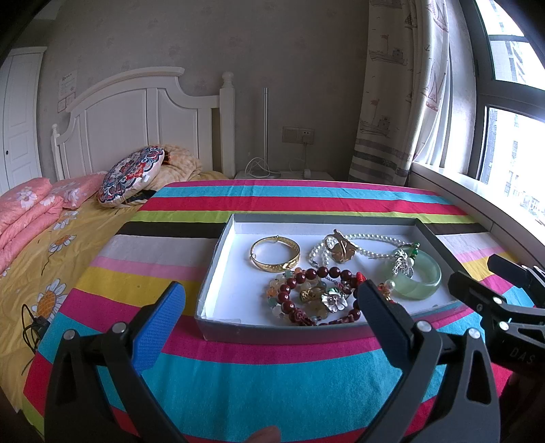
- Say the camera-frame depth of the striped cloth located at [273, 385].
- 12.0 cm
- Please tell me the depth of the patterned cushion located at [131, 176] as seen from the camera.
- 68.8 cm
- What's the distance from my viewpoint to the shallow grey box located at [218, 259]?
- 21.2 cm
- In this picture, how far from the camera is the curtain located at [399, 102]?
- 66.2 cm
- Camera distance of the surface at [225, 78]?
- 88.2 cm
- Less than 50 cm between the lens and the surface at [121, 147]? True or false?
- False
